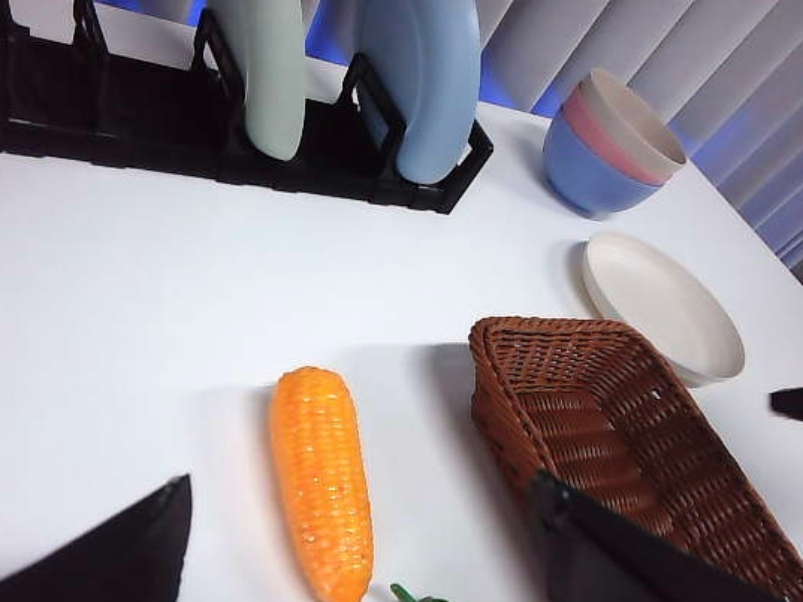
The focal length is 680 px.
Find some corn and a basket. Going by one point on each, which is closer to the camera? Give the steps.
Corn: pixel (314, 436), depth ≈ 35.7 cm
Basket: pixel (577, 399), depth ≈ 53.2 cm
Depths: 35.7 < 53.2
Answer: corn
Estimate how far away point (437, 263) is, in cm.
59.7
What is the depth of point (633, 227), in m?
0.85
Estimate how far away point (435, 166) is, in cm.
56.5
